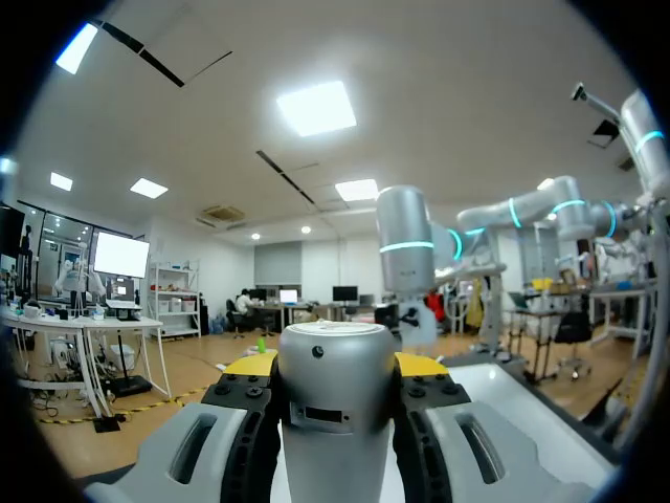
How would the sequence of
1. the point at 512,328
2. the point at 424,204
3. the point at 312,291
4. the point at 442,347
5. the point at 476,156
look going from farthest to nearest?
the point at 312,291
the point at 442,347
the point at 476,156
the point at 512,328
the point at 424,204

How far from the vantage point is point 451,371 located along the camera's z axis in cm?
56.9

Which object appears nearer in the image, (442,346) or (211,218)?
(442,346)

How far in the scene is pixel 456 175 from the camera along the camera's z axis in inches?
111.35

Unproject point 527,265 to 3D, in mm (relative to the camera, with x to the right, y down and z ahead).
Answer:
(4365, 150, 3828)

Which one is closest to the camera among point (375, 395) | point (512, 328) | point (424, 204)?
point (375, 395)

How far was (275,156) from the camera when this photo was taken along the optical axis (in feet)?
7.972

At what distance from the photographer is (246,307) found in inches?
201.22

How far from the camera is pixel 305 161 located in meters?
2.609

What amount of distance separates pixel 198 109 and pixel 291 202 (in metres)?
2.456

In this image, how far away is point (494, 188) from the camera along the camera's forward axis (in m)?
3.020

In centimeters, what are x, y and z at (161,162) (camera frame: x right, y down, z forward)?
(-237.7, -128.3, 202.8)

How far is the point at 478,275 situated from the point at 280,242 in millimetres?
4782

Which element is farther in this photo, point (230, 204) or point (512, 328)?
point (230, 204)

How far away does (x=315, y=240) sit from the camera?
538.7 centimetres

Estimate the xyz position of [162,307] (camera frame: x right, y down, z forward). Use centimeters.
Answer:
(-344.9, 94.0, 322.3)

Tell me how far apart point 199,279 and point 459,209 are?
5933 millimetres

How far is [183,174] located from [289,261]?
3.414 metres

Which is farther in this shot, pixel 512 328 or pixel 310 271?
pixel 310 271

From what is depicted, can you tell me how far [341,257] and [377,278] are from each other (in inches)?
37.89

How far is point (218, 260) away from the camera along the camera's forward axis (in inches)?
197.31

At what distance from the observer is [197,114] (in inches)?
58.52

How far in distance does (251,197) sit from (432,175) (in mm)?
2913
